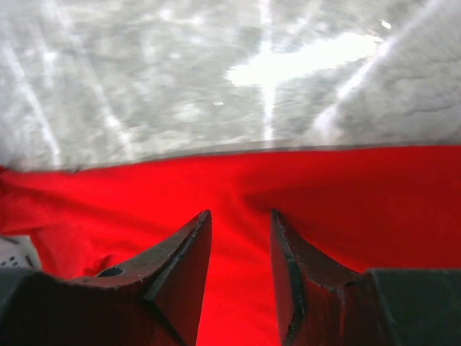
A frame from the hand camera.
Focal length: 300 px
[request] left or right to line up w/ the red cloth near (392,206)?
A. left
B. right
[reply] B
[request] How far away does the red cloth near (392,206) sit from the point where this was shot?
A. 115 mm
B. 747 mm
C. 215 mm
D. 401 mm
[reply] A
